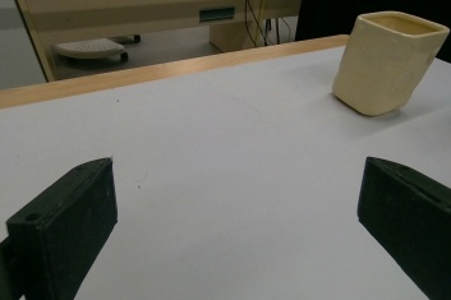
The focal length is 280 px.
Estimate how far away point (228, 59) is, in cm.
52.3
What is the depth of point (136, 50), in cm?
193.9
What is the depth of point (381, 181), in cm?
8.4
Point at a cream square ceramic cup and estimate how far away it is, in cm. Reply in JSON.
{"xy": [395, 41], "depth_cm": 30.2}
